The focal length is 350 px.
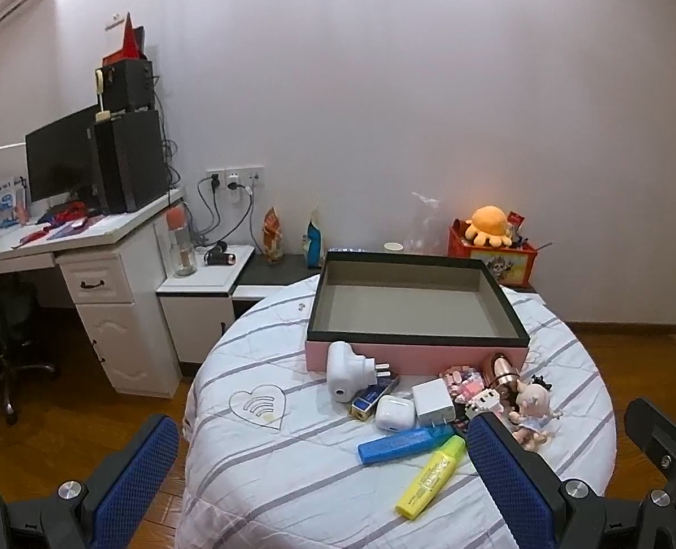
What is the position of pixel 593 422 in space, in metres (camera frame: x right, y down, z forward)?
(0.321, 0.170, 0.314)

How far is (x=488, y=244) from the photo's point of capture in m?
1.23

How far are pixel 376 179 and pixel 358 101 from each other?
32.1cm

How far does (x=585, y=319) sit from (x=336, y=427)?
6.231 feet

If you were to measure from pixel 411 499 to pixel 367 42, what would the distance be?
4.534 ft

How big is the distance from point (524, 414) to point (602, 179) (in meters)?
1.55

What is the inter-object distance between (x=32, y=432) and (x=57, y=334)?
0.80 metres

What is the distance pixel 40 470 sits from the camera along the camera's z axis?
0.81 meters

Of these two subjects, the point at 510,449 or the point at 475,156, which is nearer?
the point at 510,449

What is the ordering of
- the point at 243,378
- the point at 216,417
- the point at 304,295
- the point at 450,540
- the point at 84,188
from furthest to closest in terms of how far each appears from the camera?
the point at 84,188 → the point at 304,295 → the point at 243,378 → the point at 216,417 → the point at 450,540

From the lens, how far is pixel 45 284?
1.66m

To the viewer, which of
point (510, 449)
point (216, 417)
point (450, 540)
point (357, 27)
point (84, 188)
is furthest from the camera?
point (84, 188)

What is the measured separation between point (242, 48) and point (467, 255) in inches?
46.36

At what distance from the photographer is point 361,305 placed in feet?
1.80

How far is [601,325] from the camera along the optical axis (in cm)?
161.4

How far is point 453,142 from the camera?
1270mm

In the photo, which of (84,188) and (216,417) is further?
(84,188)

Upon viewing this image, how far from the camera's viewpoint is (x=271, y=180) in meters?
1.38

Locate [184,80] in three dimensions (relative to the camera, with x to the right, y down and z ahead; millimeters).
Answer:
(-607, -822, 1175)

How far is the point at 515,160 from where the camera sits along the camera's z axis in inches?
50.22

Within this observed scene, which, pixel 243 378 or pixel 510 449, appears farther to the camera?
pixel 243 378

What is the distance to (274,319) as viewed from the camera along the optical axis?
51.7cm

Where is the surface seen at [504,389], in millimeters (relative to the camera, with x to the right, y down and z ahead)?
(193, 126, 351)
